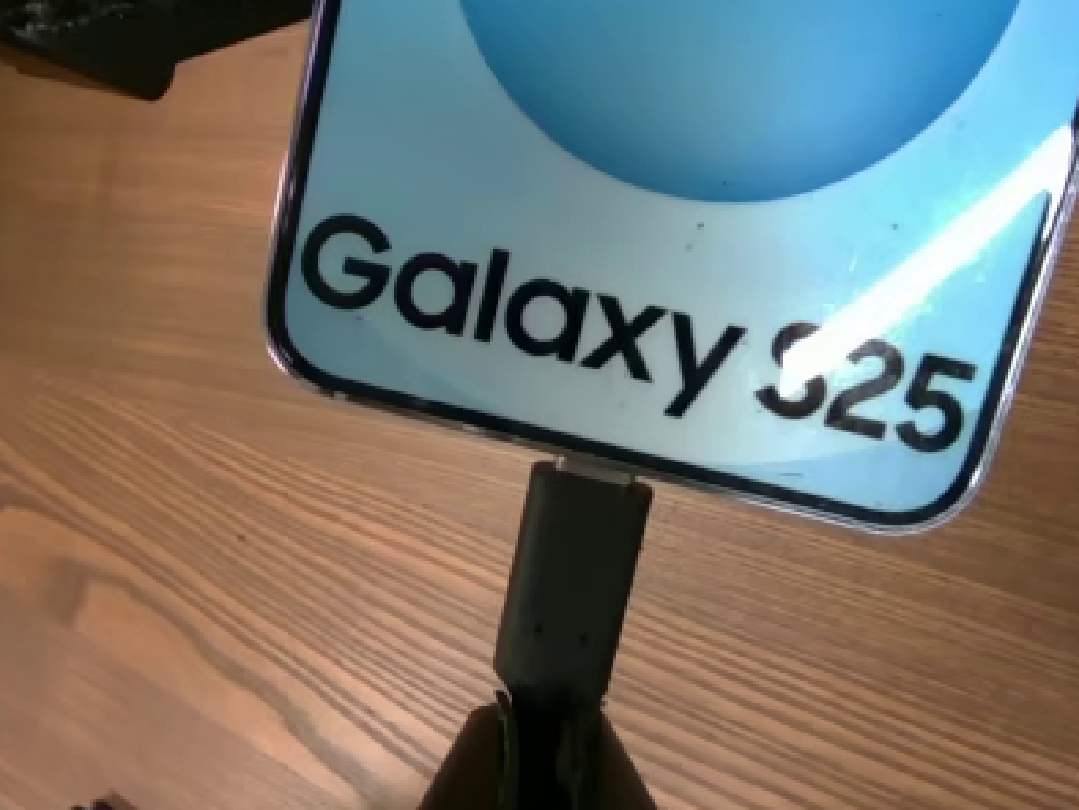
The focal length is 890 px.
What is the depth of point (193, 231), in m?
0.537
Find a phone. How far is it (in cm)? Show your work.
Position in the image: (688, 154)
Edges: (311, 61), (1059, 243)
Size in the image = sqrt((1059 - 311)^2 + (243 - 61)^2) = 770 px
Real size ≈ 6.9 cm
Depth = focal length * real size / size in the image = 890 * 6.9 / 770 = 8.0 cm
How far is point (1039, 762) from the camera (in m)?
0.279
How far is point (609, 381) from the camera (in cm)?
8.2
